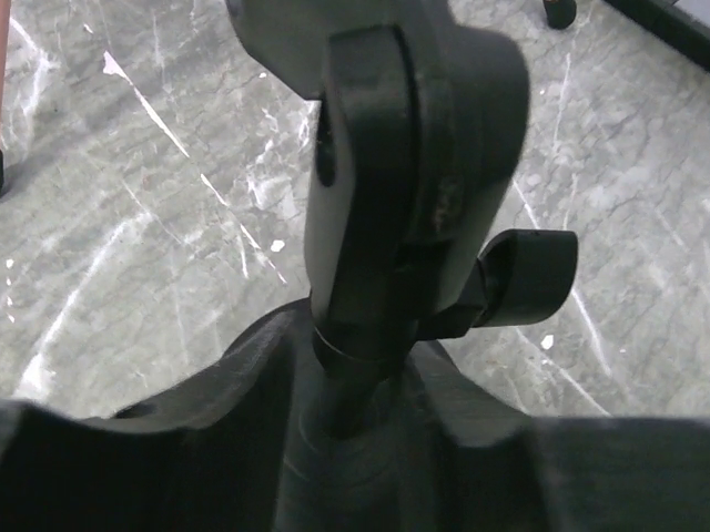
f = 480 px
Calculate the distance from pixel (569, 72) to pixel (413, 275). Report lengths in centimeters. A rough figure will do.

32

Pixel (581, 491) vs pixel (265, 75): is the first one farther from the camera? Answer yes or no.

no

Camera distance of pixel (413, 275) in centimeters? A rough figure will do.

7

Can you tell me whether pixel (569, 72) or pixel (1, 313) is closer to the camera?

pixel (1, 313)

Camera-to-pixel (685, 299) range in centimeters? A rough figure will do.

25

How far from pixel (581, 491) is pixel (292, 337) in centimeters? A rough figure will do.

12

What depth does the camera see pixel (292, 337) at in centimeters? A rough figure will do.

15

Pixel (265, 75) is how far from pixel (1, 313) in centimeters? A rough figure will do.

19

